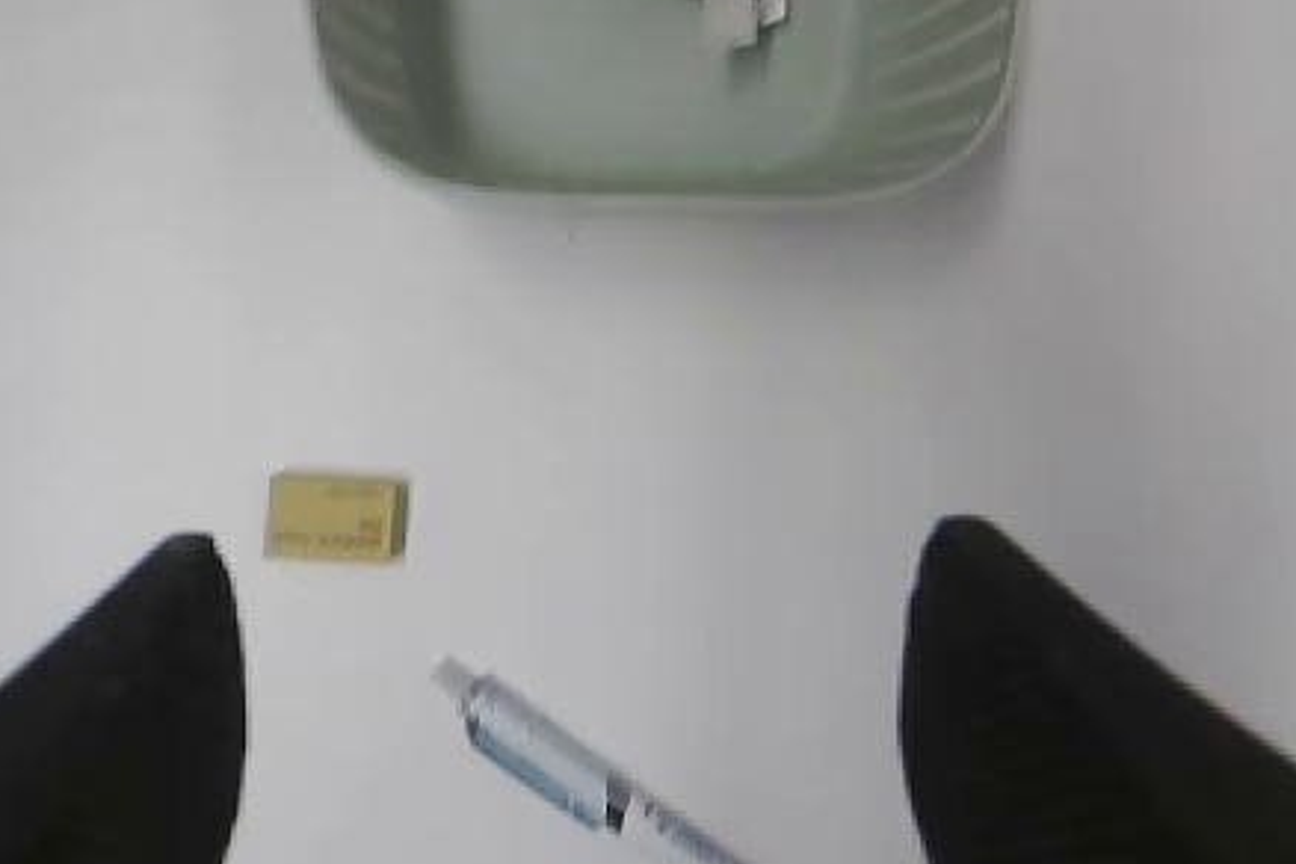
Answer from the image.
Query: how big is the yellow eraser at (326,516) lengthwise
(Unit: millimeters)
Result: Somewhere around 33 mm.
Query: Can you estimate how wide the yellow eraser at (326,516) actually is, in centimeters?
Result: 2.1 cm wide.
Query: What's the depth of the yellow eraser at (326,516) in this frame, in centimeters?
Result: Roughly 36.7 cm from the viewpoint.
